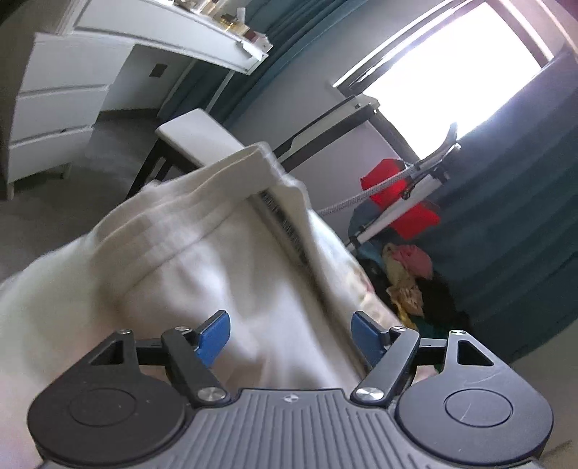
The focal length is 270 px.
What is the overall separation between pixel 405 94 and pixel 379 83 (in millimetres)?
164

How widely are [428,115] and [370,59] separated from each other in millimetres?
483

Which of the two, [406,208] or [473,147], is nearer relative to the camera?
[406,208]

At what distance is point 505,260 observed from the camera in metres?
1.252

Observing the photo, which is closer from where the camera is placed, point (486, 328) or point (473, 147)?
point (473, 147)

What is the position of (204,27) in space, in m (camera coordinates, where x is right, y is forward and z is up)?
(-0.332, 0.714, 0.840)

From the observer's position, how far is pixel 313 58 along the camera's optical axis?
4.374 ft

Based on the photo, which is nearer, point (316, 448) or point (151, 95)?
point (316, 448)

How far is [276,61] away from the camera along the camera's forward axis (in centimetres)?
127.3

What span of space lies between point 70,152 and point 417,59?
1.824 metres

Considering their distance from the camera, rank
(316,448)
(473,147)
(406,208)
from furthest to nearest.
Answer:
1. (473,147)
2. (406,208)
3. (316,448)

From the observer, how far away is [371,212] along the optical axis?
1095 millimetres

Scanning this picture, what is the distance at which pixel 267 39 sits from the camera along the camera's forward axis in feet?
3.919

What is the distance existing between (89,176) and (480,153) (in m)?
1.962

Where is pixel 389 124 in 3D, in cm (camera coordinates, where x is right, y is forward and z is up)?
(56.6, 136.7, 72.7)

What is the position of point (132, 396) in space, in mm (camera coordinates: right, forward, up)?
(-40, 51, -37)

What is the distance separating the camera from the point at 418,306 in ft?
3.780

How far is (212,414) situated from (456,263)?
1.658 m

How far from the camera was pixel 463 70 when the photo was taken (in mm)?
1096

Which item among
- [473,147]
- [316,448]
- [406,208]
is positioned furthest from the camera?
[473,147]

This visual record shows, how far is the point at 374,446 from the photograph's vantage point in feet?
0.138

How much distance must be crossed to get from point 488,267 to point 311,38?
1711 mm

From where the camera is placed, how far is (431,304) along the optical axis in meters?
1.202
